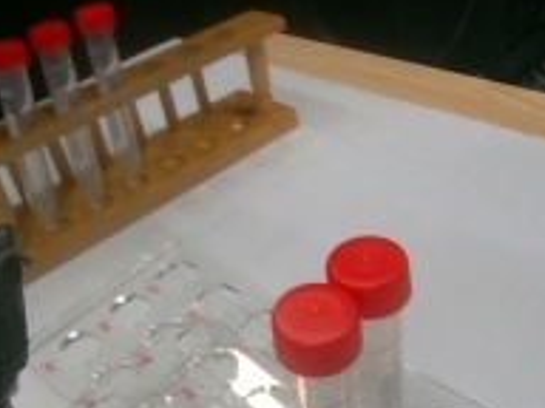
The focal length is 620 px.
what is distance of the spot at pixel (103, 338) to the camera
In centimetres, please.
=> 22.3 cm
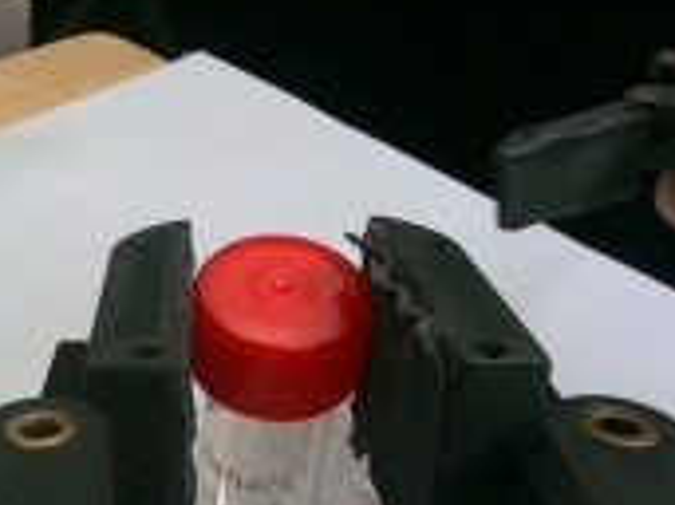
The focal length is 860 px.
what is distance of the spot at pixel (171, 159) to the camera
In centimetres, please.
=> 49.3 cm
